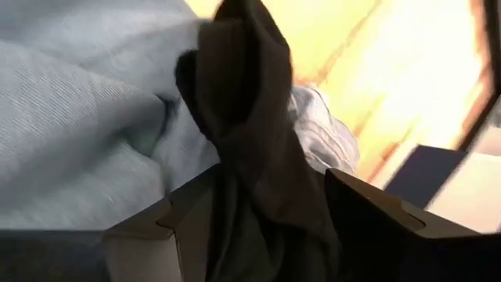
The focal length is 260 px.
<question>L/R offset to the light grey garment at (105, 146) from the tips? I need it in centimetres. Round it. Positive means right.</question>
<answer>-8</answer>
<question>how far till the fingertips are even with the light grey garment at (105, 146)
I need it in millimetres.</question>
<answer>11</answer>
